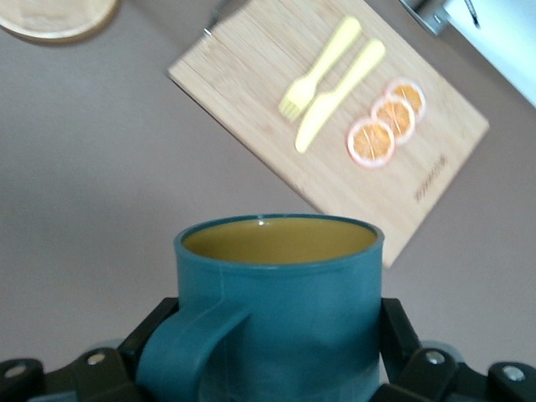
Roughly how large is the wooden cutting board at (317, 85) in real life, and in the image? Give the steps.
Actual size ≈ 32.3 cm
Edges: (238, 10), (437, 199)
Size in pixels = √((437 − 238)² + (199 − 10)²) = 274 px
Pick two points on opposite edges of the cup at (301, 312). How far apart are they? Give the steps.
Actual size ≈ 6.8 cm
Edges: (177, 312), (378, 312)
Size in pixels = 378 − 177 = 201 px
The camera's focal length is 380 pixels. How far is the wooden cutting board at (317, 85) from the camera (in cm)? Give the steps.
Distance from the camera = focal length × actual size / size in pixels = 380 × 32.3 / 274 = 44.8 cm
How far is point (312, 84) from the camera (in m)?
0.431
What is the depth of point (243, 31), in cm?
42.6
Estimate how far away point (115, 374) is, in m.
0.101
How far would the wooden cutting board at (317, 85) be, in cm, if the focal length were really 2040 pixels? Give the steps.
Distance from the camera = focal length × actual size / size in pixels = 2040 × 32.3 / 274 = 240.5 cm
